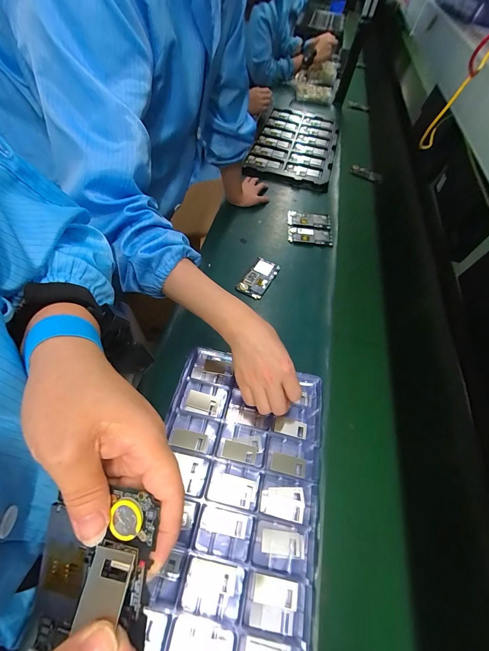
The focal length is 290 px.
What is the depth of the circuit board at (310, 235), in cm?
82.1
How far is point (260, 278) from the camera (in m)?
0.71
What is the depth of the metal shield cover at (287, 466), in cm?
36.8
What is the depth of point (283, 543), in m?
0.32
